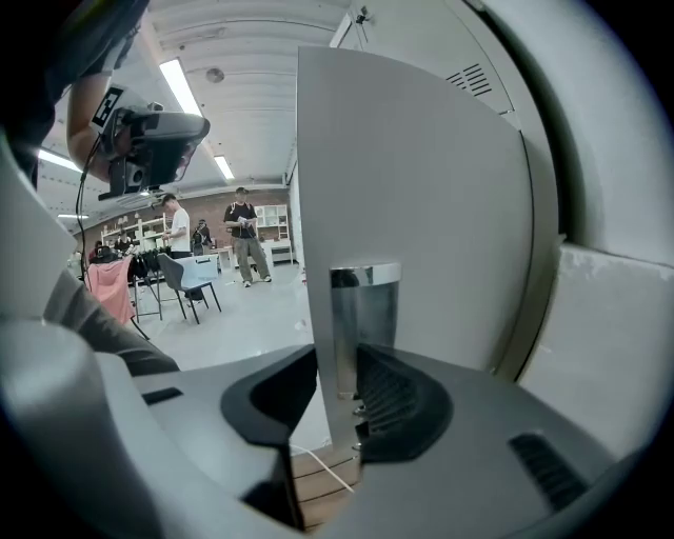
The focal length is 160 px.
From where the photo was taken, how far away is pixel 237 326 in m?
1.42

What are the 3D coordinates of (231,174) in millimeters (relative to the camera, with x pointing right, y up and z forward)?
(-2737, 2405, 3306)

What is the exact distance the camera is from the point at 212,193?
140.80 inches

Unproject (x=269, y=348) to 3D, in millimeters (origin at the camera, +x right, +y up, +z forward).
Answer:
(-551, -660, 1144)

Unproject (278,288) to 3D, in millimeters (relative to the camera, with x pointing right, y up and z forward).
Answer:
(-982, -362, 2551)

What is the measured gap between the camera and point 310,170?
0.280 ft

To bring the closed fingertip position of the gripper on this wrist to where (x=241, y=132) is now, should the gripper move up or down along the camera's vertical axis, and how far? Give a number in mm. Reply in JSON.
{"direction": "up", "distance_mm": 2513}

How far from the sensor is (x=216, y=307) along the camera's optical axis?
1.81m

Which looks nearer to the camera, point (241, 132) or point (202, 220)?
point (241, 132)

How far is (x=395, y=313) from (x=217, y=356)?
149.0 cm

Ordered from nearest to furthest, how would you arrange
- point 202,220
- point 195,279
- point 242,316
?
point 195,279 → point 242,316 → point 202,220

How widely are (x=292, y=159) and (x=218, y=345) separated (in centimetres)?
397.9

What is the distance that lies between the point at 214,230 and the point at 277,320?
3.98 m

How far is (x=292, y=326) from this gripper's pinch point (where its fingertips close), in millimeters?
1516

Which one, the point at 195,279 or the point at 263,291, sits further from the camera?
the point at 263,291

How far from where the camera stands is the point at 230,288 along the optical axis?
8.445 feet

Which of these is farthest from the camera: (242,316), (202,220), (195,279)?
(202,220)

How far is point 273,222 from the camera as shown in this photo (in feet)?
13.65

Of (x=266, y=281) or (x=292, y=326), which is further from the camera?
(x=266, y=281)

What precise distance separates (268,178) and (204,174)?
169.9cm

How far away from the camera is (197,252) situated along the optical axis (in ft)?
11.54

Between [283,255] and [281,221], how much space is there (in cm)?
94.8

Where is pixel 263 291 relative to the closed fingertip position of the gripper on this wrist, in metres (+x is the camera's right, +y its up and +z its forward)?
(-1.206, -0.339, 2.365)

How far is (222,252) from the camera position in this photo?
12.990 ft

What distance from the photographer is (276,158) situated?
127.55 inches

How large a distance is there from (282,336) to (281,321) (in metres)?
0.27
